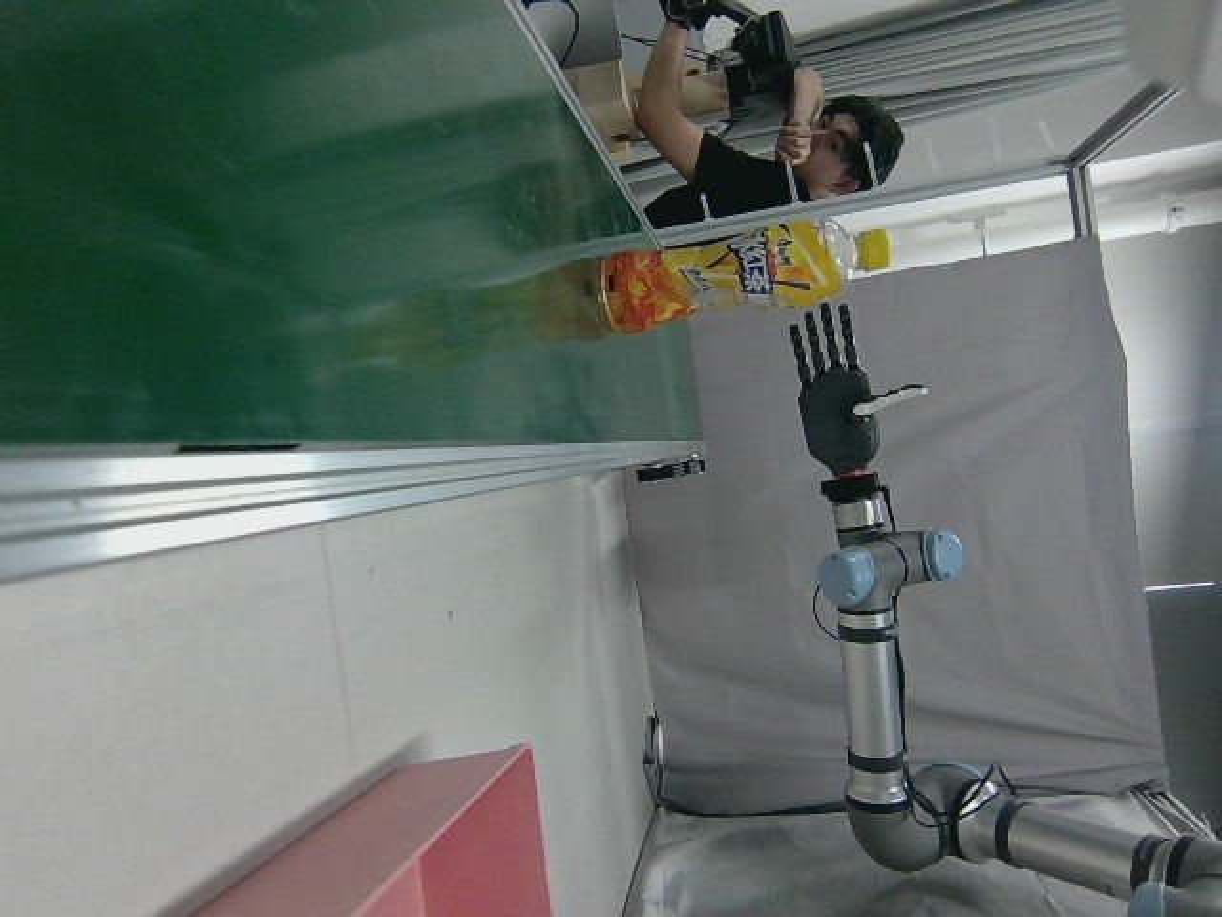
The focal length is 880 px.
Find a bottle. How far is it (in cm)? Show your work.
Position in the image: (718, 272)
Edges: (740, 236), (750, 306)
Span in the image = sqrt((750 - 740)^2 + (306 - 236)^2) = 71 px
Actual span: about 5.7 cm
Depth = focal length * actual span / span in the image = 880 * 5.7 / 71 = 70.6 cm
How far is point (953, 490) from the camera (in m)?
1.646
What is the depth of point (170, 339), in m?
0.172
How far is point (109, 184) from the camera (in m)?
0.161
